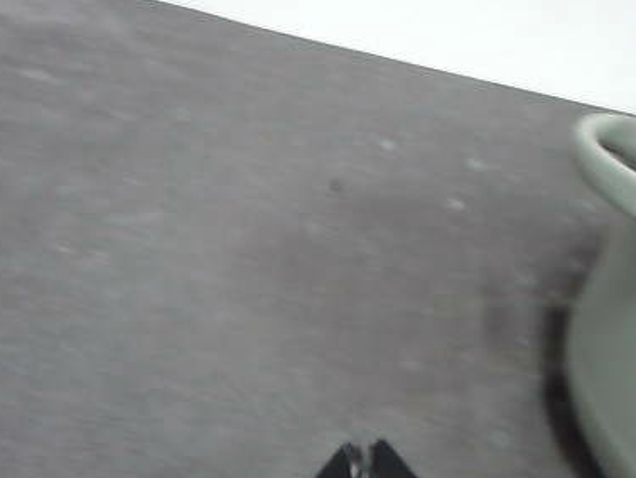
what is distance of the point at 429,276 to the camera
Approximately 40.4 centimetres
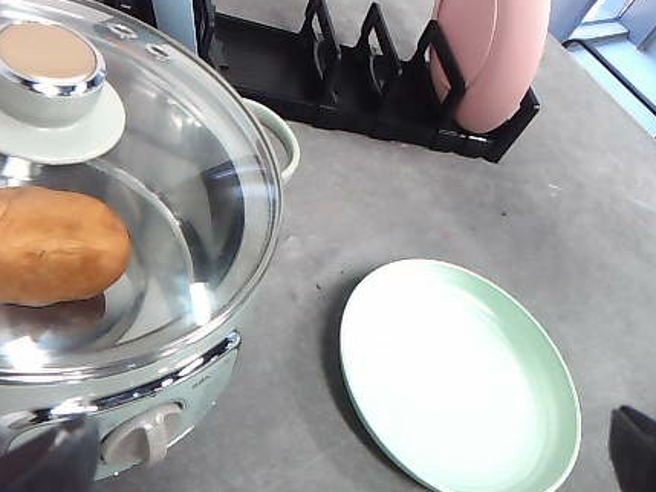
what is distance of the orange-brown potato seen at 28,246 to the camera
Approximately 34.9 centimetres
